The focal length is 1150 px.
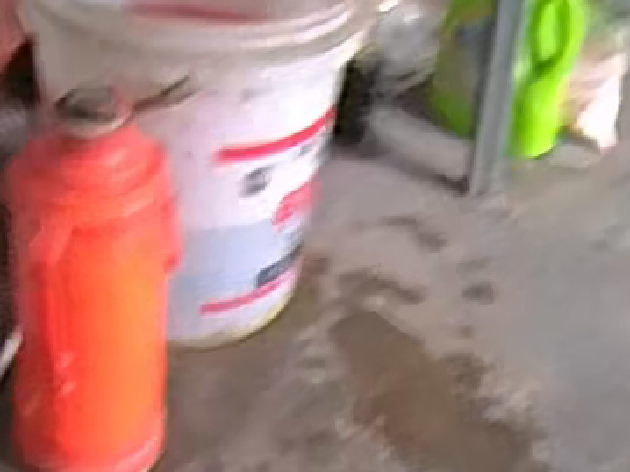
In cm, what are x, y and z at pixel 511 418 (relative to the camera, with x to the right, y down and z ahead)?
(17.9, 16.7, 107.5)

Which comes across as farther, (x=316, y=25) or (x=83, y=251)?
(x=316, y=25)

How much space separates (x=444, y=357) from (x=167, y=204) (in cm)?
40.0

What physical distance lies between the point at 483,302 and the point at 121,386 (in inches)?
16.72

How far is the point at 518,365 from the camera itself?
117.1 centimetres

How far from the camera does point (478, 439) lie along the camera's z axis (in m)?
1.059

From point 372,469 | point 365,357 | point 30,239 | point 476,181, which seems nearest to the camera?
point 30,239

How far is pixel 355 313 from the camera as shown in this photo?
120.1cm

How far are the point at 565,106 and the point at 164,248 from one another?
0.704 metres

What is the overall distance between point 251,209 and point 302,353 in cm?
18.5

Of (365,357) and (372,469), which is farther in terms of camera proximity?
(365,357)

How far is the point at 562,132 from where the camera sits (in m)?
1.455

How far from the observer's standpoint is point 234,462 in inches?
39.93

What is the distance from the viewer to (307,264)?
1262mm

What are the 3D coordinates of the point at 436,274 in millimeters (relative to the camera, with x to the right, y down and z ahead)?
(128, 41, 1236)

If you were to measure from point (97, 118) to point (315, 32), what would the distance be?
25.6 cm

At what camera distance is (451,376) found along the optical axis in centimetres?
112.5

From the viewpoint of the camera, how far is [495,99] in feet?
4.299

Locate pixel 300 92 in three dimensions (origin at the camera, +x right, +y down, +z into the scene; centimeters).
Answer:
(-1.3, -12.7, 101.3)

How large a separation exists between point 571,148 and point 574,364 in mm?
364

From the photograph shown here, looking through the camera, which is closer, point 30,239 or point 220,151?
point 30,239

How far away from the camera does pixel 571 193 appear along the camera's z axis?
1479mm

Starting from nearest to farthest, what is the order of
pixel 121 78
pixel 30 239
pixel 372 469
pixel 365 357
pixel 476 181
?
pixel 30 239 < pixel 121 78 < pixel 372 469 < pixel 365 357 < pixel 476 181
